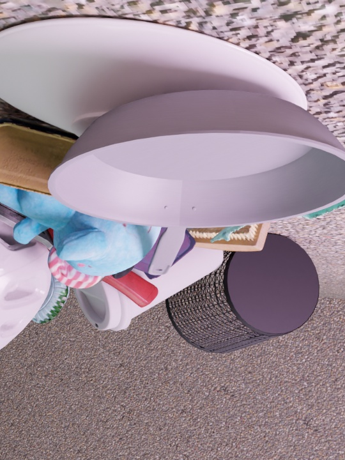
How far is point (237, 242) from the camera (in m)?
0.81
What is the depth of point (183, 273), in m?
0.84
